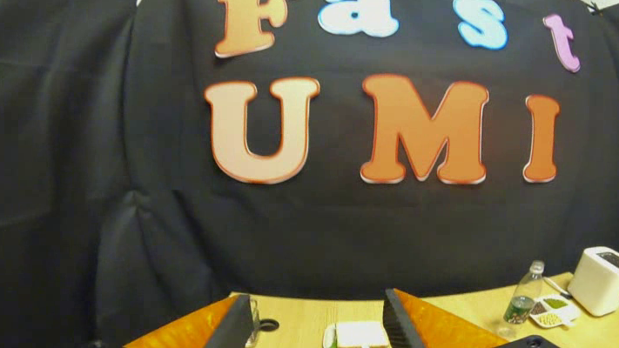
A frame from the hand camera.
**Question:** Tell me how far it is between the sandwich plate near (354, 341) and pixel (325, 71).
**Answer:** ~797mm

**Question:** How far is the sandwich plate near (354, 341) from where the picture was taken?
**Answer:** ~512mm

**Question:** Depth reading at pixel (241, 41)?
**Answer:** ~778mm

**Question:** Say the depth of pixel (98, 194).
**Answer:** ~656mm

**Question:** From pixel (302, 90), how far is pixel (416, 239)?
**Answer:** ~587mm

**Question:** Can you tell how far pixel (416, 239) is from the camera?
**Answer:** ~745mm

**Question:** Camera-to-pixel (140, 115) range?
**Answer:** ~809mm

